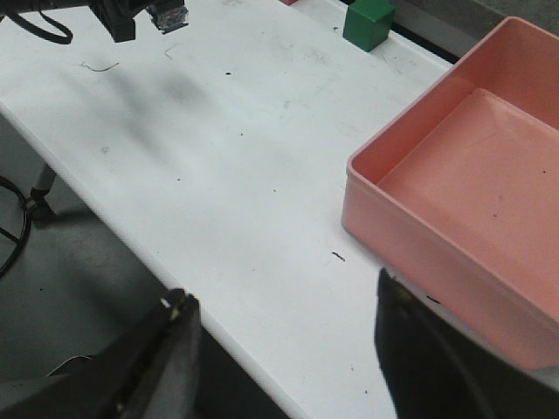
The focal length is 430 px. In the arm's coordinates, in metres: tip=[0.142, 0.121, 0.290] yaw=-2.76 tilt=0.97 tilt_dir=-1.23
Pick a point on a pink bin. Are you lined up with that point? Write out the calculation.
Pink bin: pixel (454, 201)
Going straight down, the gripper lands: below the image
Offset right in the image ≈ 0.204 m
Offset up in the image ≈ 0.229 m
Image right, in the arm's axes = (cos(yaw), sin(yaw)) = (cos(-2.76), sin(-2.76)) = (-0.928, -0.372)
Image up, in the arm's axes = (-sin(yaw), cos(yaw)) = (0.372, -0.928)
Move = offset right × image right + offset up × image up = 0.204 × (-0.928, -0.372) + 0.229 × (0.372, -0.928) = (-0.104, -0.288) m
Goal = tip + move = (0.142, 0.121) + (-0.104, -0.288) = (0.038, -0.167) m
Length of the move = √((-0.104)² + (-0.288)²) = 0.306 m
Lined up (within 0.02 m)? 0.306 ≥ 0.02, so no
